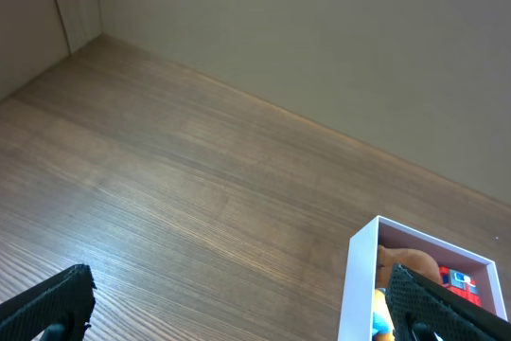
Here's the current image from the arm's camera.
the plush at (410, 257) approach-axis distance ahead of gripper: 27.8 centimeters.
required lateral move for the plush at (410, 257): Right.
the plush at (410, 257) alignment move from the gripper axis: Right 24.9 centimeters, down 24.0 centimeters.
